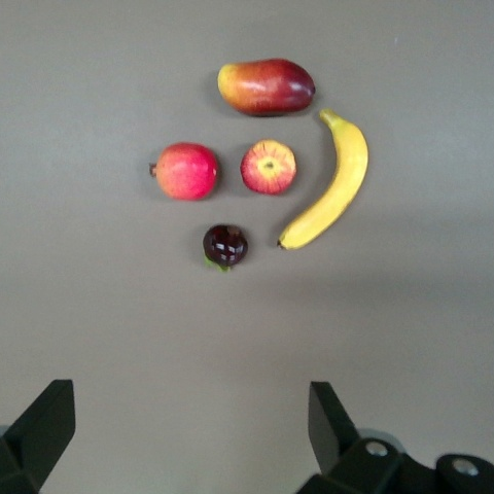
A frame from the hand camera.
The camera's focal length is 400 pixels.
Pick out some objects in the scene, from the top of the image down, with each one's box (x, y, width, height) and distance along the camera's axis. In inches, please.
1. red apple: [218, 59, 98, 57], 19.0 in
2. yellow banana: [278, 109, 90, 141], 20.0 in
3. red apple: [240, 139, 56, 56], 19.4 in
4. red apple: [150, 142, 68, 59], 19.4 in

